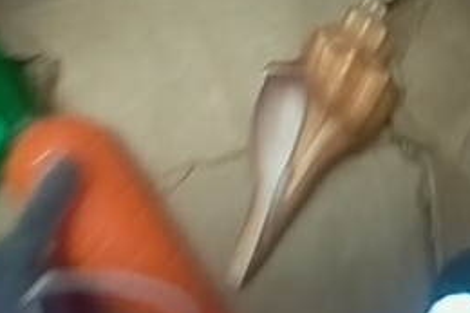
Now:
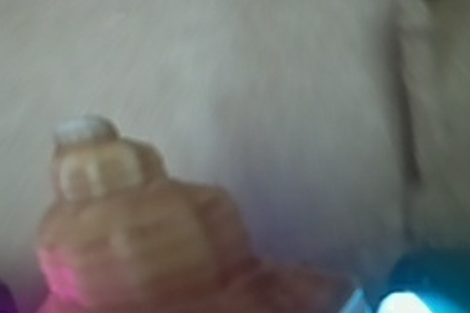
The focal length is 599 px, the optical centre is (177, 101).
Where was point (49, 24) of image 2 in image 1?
[198, 20]
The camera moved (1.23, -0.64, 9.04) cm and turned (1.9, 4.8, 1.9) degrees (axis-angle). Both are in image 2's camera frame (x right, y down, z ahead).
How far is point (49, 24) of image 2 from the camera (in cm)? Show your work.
Match in image 1: (198, 20)
Lens distortion: small
With the camera's turn undone = (198, 20) rotated by (-1.9, -4.8, -1.9) degrees = (145, 40)
Disparity in x = 145 - 49 = 96 px
Pixels from centre = 145 - 177 = -32 px
Depth = (focal length * move right - pixels from centre * move ahead) / disparity = (599 * 1.23 - (-32) * 9.04) / 96 = (736.77 - (-289.28)) / 96 = 1026.05 / 96 = 10.7 cm
